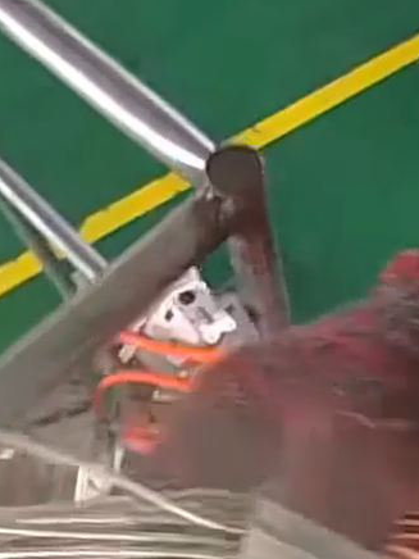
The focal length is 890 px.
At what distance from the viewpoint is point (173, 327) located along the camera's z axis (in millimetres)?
442

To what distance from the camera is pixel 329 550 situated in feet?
0.775

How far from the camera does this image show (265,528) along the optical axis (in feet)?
0.794

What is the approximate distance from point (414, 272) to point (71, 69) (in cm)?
23.0

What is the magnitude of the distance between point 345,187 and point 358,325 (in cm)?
140.6

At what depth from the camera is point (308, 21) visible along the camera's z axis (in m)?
1.778

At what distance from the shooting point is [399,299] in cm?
27.6

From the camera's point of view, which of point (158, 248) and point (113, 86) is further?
point (113, 86)

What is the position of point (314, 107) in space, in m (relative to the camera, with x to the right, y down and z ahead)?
(0.191, -0.314, 1.604)

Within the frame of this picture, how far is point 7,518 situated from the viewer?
0.266 metres

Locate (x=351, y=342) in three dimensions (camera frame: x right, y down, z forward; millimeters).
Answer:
(42, 18, 265)

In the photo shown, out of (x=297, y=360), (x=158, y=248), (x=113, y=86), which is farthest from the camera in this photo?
(x=113, y=86)

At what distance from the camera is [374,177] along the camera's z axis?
165.0 cm

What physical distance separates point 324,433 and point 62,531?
3.04 inches

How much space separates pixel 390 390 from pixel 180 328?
0.201 metres

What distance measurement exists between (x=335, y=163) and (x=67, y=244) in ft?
2.673

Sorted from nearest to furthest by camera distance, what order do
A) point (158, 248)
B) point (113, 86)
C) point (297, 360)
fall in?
point (297, 360) → point (158, 248) → point (113, 86)

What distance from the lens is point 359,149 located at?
1.630m

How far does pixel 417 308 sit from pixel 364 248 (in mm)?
1449

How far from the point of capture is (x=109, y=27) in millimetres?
1818

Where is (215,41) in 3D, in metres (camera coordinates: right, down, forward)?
(0.010, -0.485, 1.793)

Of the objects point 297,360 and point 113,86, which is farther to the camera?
point 113,86
